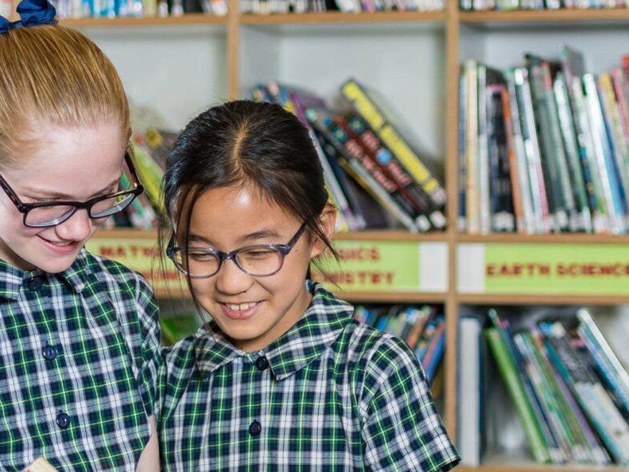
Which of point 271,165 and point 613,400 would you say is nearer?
point 271,165

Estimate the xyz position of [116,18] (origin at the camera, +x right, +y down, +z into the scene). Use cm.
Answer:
(-43, -47, 256)

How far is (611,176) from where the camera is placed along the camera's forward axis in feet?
7.86

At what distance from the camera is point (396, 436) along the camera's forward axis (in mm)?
1278

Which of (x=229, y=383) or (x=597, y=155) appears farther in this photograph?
(x=597, y=155)

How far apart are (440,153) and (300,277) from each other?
4.80 feet

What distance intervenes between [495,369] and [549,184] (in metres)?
0.46

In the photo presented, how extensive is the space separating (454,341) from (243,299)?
125cm

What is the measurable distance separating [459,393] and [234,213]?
134 cm

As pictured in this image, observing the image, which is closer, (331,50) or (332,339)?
(332,339)

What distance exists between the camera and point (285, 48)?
280 cm

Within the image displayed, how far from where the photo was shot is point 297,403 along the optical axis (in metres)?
1.32

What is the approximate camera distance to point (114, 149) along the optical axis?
3.85ft

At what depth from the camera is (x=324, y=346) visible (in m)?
1.33

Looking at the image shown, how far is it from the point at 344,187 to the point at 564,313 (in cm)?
57

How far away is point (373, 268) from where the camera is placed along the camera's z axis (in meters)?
2.49

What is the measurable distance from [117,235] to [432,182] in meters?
0.69

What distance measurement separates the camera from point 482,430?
8.26 ft

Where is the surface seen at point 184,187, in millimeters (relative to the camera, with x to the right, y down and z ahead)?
(-146, -54, 1327)

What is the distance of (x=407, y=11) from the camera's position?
2.46m

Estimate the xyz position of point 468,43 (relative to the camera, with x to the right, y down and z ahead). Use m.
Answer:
(0.33, -0.41, 2.52)
